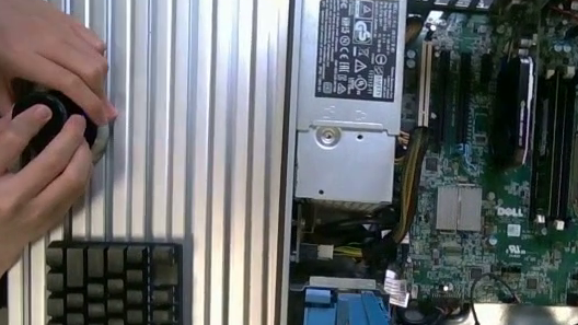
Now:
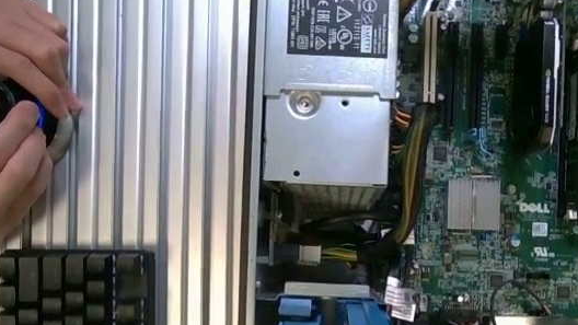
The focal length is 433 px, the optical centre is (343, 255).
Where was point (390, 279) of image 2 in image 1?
[388, 272]
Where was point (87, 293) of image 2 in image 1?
[126, 280]
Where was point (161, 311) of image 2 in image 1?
[187, 295]
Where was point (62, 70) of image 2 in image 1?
[104, 85]
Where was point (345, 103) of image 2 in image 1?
[360, 137]
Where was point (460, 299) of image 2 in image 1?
[445, 288]
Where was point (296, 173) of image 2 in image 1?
[320, 192]
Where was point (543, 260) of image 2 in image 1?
[516, 257]
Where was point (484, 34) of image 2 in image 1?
[471, 61]
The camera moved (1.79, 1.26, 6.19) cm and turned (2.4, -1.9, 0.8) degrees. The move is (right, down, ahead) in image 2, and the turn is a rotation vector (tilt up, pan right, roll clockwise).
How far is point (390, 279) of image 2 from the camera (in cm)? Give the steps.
Same point in image 1: (388, 272)
Lens distortion: small
With the camera's turn undone = (388, 272) rotated by (-2.4, 1.9, -0.8) degrees = (403, 290)
Parallax in x = 403 - 390 = 13 px
Pixels from centre = 403 - 343 = 60 px
Depth = (focal length * move right - pixels from centre * move ahead) / parallax = (433 * 1.79 - 60 * 6.19) / 13 = (775.07 - 371.4) / 13 = 403.67 / 13 = 31.1 cm
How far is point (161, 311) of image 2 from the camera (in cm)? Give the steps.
Same point in image 1: (187, 295)
Lens distortion: small
With the camera's turn undone = (187, 295) rotated by (-2.4, 1.9, -0.8) degrees = (203, 315)
Parallax in x = 203 - 161 = 42 px
Pixels from centre = 203 - 343 = -140 px
Depth = (focal length * move right - pixels from centre * move ahead) / parallax = (433 * 1.79 - (-140) * 6.19) / 42 = (775.07 - (-866.6)) / 42 = 1641.67 / 42 = 39.1 cm
